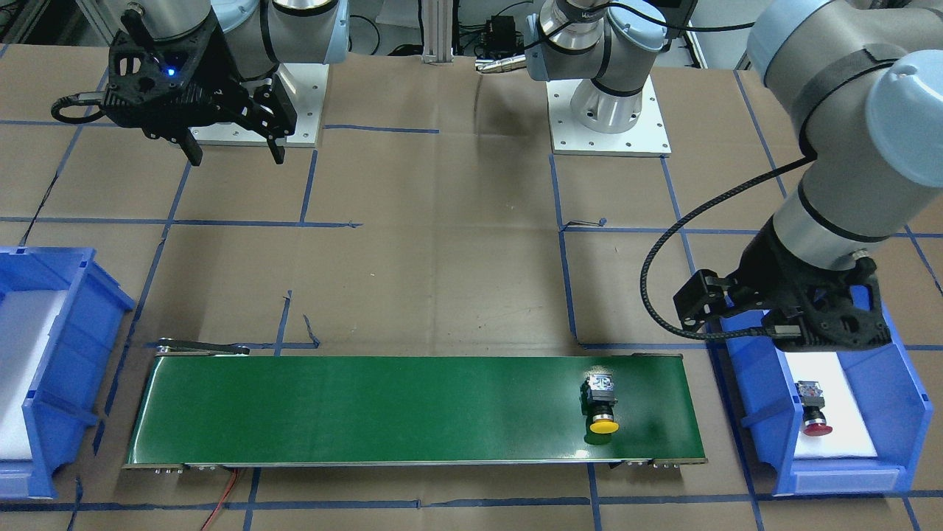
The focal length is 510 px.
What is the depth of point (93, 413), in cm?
76.3
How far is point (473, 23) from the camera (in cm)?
231.6
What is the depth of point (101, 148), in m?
1.034
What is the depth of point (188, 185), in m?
0.992
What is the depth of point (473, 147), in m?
1.084
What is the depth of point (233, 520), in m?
0.713
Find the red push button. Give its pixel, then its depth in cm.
(810, 392), 78.8 cm
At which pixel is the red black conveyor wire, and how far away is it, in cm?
(234, 470), 72.1 cm
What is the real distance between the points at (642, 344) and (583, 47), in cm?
52.1
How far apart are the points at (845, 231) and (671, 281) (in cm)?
57.6
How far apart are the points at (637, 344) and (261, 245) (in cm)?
69.1
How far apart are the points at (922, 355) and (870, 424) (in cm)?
21.5
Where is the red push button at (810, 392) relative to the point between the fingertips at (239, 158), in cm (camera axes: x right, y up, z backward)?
78.0, -31.4, -20.9
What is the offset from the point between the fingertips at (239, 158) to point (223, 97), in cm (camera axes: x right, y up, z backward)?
2.3, 4.0, 8.5
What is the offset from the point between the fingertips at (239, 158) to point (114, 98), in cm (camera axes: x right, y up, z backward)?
-1.7, 0.9, 17.7
